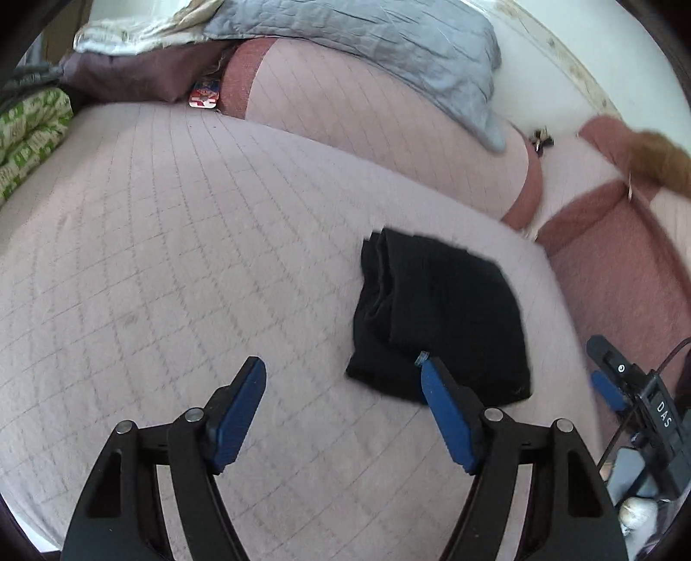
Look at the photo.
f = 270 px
1. Estimate how far from the lens the spot at pixel x=490, y=131 is. Roughly is fine.
16 inches
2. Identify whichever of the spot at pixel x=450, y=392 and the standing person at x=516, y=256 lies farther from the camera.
not in frame
3. The spot at pixel x=492, y=107 closer than 10 inches to the lens?
no
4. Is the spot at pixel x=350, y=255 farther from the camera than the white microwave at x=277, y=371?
not in this picture
5. If I'm looking through this camera, how far away is the quilted sofa seat at x=194, y=259? Roughly is fine.
9 inches
